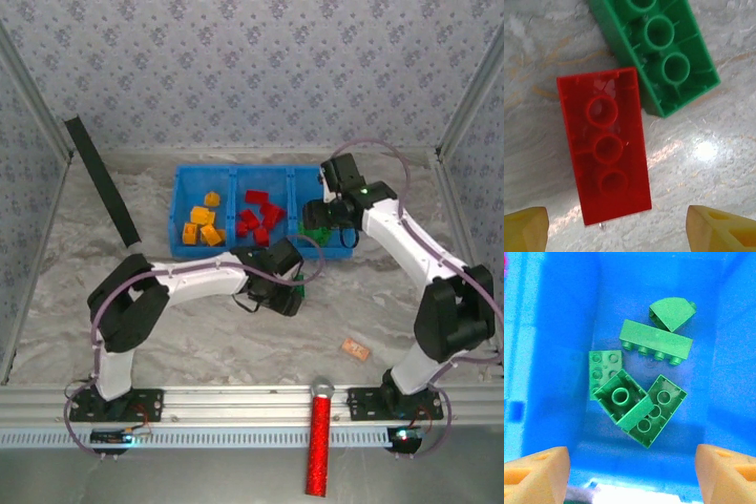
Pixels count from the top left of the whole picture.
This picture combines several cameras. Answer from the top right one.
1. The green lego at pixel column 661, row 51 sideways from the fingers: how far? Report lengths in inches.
0.7 in to the right.
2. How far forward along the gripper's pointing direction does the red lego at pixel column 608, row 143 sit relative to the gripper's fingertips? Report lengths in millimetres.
16 mm.
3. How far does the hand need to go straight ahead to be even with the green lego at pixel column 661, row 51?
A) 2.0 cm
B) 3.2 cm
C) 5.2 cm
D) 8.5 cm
B) 3.2 cm
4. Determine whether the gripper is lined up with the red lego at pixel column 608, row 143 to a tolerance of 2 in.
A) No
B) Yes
B) Yes
